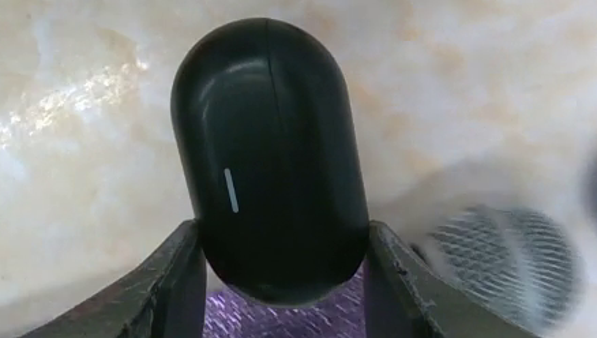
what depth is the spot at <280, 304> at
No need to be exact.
approx. 5 inches
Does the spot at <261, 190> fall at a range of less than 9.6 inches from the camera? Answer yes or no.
yes
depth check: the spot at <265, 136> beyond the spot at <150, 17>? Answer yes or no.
no
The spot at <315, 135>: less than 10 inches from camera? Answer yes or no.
yes
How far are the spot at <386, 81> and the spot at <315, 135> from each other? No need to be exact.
approx. 4 inches
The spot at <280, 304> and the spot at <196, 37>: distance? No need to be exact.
approx. 4 inches
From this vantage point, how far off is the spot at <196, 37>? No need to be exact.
approx. 8 inches
